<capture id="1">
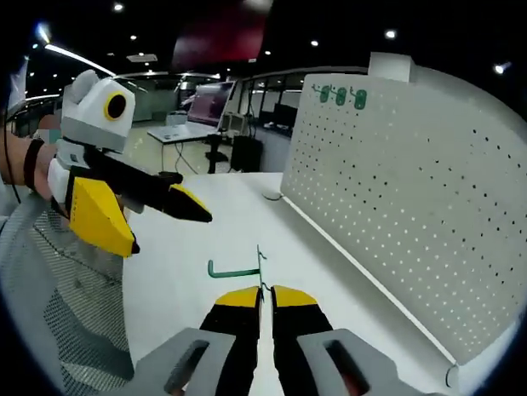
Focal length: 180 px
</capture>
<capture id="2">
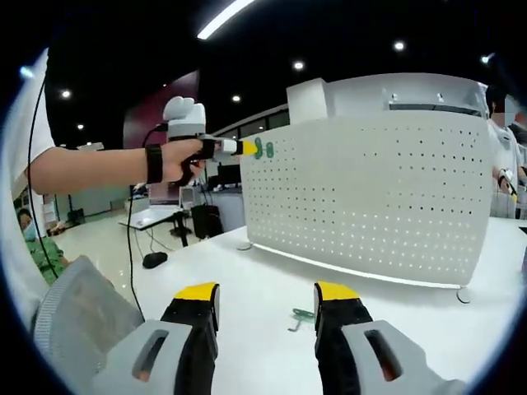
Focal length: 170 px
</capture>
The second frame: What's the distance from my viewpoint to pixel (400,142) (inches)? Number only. 9.7
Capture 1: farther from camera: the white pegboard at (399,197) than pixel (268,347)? yes
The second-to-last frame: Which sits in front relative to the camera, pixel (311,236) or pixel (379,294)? pixel (379,294)
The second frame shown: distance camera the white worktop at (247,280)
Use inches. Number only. 15.8
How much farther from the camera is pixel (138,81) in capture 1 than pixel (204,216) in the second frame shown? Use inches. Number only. 46.6
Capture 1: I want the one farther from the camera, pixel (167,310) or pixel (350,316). pixel (350,316)
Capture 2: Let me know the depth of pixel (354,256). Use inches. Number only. 14.2
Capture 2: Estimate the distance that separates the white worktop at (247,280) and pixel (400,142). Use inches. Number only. 18.1
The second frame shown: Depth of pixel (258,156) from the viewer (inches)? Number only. 20.1
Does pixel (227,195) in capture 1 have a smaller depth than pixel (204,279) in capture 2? no
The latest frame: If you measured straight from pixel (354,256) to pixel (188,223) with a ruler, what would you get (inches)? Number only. 153.1
